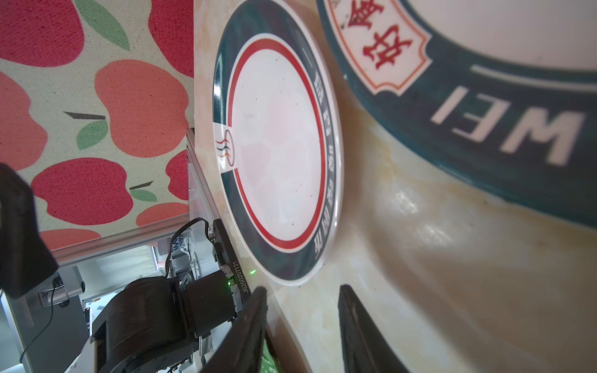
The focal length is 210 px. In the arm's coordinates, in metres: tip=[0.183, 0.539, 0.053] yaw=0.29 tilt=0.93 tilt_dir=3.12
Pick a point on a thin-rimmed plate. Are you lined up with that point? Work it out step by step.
Thin-rimmed plate: pixel (276, 123)
Going straight down, the gripper lands at: (351, 269)
Offset right in the picture ≈ -0.061 m
Offset up in the picture ≈ 0.076 m
Picture right, in the arm's axes = (cos(yaw), sin(yaw)) = (cos(0.29), sin(0.29)) = (0.958, 0.286)
Picture up, in the arm's axes = (-sin(yaw), cos(yaw)) = (-0.286, 0.958)
Move = offset right × picture right + offset up × picture up = -0.061 × (0.958, 0.286) + 0.076 × (-0.286, 0.958) = (-0.080, 0.055) m
Goal = tip + move = (0.183, 0.539) + (-0.080, 0.055) = (0.103, 0.594) m
Distance to move = √((-0.080)² + 0.055²) = 0.097 m
Lined up (within 0.02 m)? 0.097 ≥ 0.02, so no
